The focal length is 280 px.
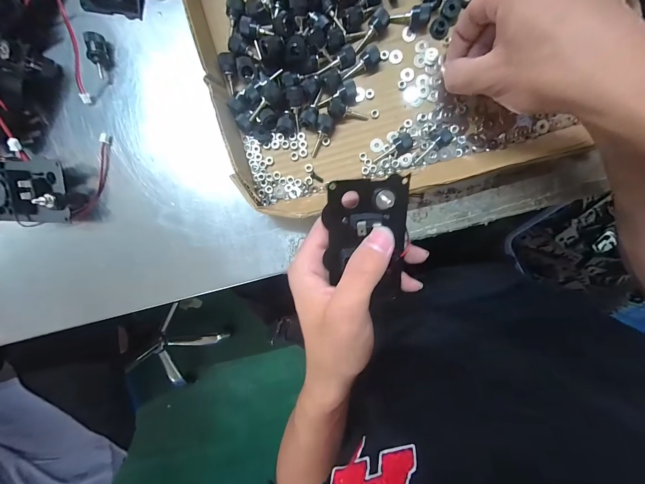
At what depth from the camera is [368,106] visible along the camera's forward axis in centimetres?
24.8

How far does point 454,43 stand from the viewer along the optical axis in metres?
0.230

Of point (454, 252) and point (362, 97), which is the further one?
point (454, 252)

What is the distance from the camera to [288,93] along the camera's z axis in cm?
22.9

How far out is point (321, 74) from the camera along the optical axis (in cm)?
23.4

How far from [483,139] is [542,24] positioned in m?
0.092

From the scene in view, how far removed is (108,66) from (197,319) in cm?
102.4

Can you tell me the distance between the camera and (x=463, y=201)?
258 mm

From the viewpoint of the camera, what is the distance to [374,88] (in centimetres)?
24.7

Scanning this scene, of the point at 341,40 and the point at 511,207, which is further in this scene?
the point at 511,207

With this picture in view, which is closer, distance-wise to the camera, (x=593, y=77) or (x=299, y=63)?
(x=593, y=77)

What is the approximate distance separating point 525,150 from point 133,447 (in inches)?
67.67

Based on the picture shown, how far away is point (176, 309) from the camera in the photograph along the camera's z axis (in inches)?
39.73

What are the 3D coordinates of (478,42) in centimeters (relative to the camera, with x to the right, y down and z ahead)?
(12.3, -15.7, 22.0)

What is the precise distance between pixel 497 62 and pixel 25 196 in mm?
374

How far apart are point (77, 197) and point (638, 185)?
435mm

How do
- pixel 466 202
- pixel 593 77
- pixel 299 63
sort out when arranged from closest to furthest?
pixel 593 77 < pixel 299 63 < pixel 466 202

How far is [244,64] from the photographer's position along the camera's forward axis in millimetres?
226

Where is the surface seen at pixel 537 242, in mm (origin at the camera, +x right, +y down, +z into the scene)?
(620, 2, 807)

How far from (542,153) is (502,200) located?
0.047 metres

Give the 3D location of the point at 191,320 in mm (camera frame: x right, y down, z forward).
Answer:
(-507, 302, 1079)

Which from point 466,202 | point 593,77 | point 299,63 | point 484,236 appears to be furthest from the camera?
point 484,236

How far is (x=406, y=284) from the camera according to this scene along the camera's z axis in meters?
0.205
